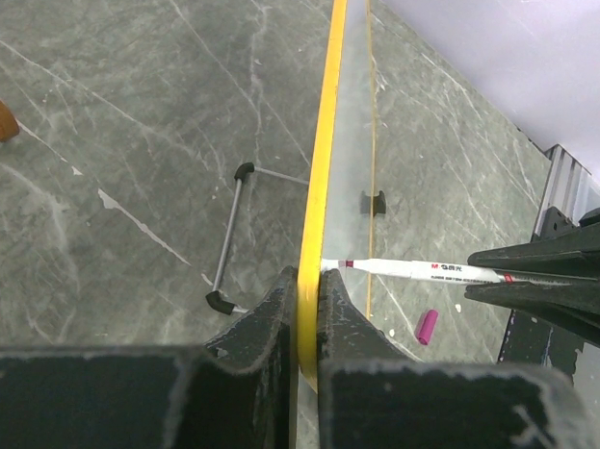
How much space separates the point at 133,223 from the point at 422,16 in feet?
2.172

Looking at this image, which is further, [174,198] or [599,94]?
[599,94]

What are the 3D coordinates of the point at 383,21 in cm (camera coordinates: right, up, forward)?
(14.2, 34.3, 69.2)

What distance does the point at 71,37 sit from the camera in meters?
0.424

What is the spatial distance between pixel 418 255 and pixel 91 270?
342 mm

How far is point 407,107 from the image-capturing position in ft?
2.010

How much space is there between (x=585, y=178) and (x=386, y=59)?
45.9 cm

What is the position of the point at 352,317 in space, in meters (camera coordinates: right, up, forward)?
(0.013, -0.022, 0.096)

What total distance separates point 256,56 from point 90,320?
0.361 metres

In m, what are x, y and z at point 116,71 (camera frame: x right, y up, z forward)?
(-0.182, 0.152, 0.426)

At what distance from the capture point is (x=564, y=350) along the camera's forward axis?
20.31 inches

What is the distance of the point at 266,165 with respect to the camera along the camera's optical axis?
17.81 inches

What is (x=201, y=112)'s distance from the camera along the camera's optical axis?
448 mm

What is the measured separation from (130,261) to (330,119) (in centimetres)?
25.6

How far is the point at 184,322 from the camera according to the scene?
34.8 cm

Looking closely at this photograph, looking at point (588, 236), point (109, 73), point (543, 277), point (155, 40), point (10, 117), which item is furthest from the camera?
point (155, 40)

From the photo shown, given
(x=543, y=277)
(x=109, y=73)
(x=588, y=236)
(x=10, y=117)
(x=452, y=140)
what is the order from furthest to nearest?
(x=452, y=140), (x=109, y=73), (x=10, y=117), (x=543, y=277), (x=588, y=236)

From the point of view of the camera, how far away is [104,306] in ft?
1.081

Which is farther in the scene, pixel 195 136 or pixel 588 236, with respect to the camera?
pixel 195 136

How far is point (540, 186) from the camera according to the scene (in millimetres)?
678

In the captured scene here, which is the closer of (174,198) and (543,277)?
(543,277)

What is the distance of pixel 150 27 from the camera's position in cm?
47.1

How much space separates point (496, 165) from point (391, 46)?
0.258m
